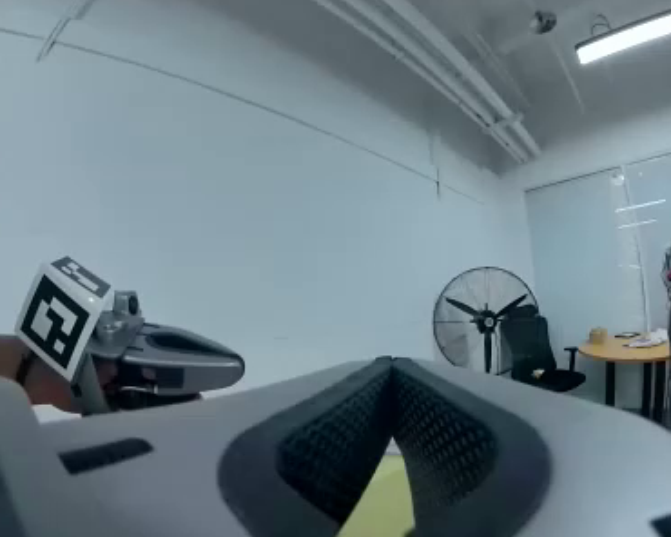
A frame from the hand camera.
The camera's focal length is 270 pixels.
[request] Quick one: depth of the spot at <461, 124>?
[reply] Maybe 8.1ft.
[request] How far back from the lens is the spot at <445, 322>?
[reply] The spot at <445, 322> sits about 6.1ft away.
[request] What's the straight distance from the spot at <461, 124> over to the spot at <610, 82>?
[reply] Close to 6.0ft.
[request] Is the spot at <311, 224> in front of the spot at <416, 345>, as seen from the camera? (Y/N)
[reply] Y.
[request] What depth would a depth sensor at the camera report for the spot at <590, 171>?
[reply] The depth is 6.4ft.
